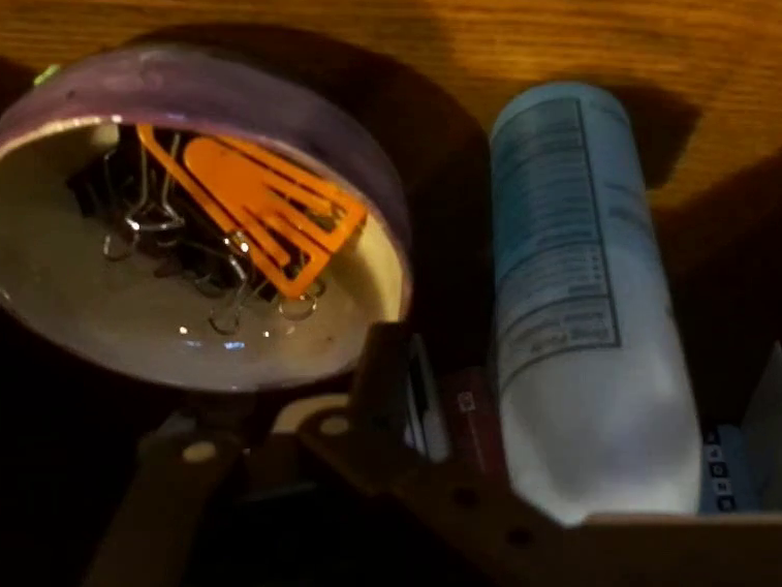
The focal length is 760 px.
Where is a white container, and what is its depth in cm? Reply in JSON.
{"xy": [599, 416], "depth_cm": 14.3}
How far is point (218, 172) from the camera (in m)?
0.191
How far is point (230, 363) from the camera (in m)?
0.234
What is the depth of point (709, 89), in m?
0.207
